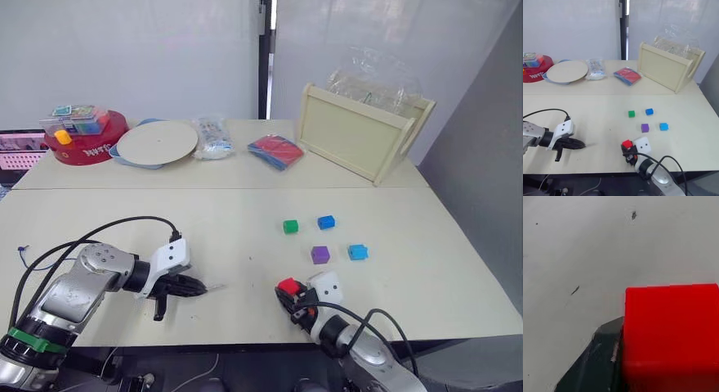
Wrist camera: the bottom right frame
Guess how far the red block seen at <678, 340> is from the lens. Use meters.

0.075 meters

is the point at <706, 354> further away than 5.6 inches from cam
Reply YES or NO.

NO

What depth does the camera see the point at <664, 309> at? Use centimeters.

8.3 centimeters

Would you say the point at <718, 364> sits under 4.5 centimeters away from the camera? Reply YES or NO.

NO

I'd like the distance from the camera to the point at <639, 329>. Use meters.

0.080 meters

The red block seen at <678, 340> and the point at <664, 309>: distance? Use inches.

0.5 inches

